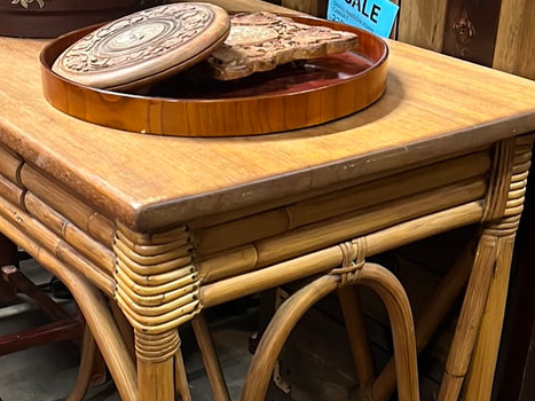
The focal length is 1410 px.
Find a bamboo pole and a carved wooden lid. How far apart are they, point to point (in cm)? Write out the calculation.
Bamboo pole: at (335, 253), depth: about 151.3 cm
Carved wooden lid: at (146, 46), depth: about 152.8 cm
Offset across the image: about 30.4 cm
Depth offset = 152.8 - 151.3 = 1.5 cm
Straight-line distance = sqrt(offset across the image^2 + depth offset^2) = sqrt(30.4^2 + 1.5^2) = 30.4 cm
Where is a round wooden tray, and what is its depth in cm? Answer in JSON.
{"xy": [229, 99], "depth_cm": 146.2}
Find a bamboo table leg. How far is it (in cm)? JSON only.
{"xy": [480, 377], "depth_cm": 174.7}
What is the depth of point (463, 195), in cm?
158.7
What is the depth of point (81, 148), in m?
1.451
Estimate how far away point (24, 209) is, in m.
1.584
